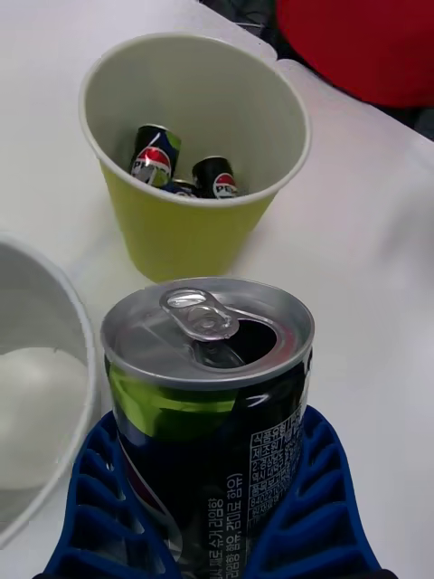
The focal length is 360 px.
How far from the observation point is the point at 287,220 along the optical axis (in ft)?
1.835

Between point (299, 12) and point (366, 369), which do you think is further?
point (299, 12)

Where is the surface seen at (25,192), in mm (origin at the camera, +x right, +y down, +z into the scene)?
(-271, -141, 503)

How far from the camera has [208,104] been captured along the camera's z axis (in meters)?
0.404

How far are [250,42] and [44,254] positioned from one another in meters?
0.599

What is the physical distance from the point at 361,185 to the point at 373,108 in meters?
0.201

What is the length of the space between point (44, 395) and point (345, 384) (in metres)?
0.378

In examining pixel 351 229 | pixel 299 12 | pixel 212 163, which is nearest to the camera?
pixel 212 163

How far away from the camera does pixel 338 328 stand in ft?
1.651

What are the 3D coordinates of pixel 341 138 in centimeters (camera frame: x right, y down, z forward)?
(23.0, -27.9, 64.6)

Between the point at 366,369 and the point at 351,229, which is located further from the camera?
the point at 351,229

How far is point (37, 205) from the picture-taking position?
1.637 ft

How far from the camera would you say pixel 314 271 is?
20.94 inches

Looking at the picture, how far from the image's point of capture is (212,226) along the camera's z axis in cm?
31.6

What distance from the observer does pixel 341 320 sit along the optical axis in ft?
1.669

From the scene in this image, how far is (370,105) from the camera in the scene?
69.1 cm

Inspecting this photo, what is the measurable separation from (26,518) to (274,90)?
0.399 metres

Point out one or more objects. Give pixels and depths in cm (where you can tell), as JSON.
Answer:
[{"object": "gray bin", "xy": [54, 298]}, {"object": "green bin", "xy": [182, 235], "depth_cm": 33.3}, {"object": "can", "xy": [212, 389]}]
